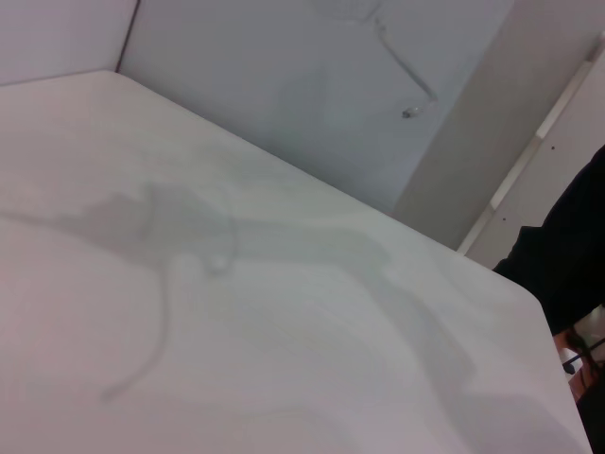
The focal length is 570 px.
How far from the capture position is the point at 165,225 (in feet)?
1.519

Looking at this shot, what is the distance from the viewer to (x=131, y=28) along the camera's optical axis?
0.713 m

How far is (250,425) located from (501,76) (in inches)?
57.57

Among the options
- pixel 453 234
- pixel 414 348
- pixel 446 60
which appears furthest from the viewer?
pixel 453 234

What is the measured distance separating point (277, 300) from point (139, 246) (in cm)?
11.0

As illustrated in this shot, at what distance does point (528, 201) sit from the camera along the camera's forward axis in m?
1.687

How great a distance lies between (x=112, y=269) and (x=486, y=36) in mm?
494

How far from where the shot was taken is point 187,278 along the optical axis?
0.413m

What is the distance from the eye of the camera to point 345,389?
38.6 cm

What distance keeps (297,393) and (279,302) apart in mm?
94

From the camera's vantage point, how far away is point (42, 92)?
1.887 feet

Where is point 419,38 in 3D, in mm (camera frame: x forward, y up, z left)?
(661, 219, -140)

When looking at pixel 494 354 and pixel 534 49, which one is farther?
pixel 534 49

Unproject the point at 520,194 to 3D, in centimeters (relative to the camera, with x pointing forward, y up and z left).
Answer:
(170.7, 10.5, -65.9)

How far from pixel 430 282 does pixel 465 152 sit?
1.140m

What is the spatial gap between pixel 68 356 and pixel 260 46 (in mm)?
489

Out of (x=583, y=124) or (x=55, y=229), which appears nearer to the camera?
(x=55, y=229)

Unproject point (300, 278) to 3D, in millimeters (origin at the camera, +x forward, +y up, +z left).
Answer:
(485, -41, -3)

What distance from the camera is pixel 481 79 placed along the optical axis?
5.150 feet

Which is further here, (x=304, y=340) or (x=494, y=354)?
(x=494, y=354)

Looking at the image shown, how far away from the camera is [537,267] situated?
0.981 m

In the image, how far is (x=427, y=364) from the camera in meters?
0.459

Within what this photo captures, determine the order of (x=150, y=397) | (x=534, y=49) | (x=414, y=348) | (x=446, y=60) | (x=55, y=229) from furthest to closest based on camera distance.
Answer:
1. (x=534, y=49)
2. (x=446, y=60)
3. (x=414, y=348)
4. (x=55, y=229)
5. (x=150, y=397)
